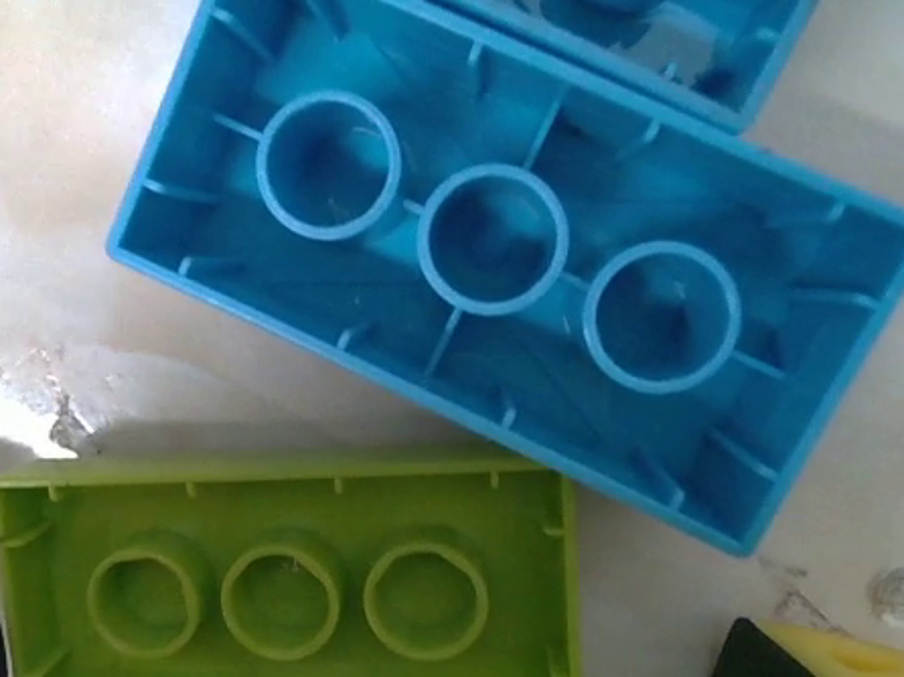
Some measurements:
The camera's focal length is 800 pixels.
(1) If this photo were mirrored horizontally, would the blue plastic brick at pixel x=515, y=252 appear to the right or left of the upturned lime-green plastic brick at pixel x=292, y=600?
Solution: left
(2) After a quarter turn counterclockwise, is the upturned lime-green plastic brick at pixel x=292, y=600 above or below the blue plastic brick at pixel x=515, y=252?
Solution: below
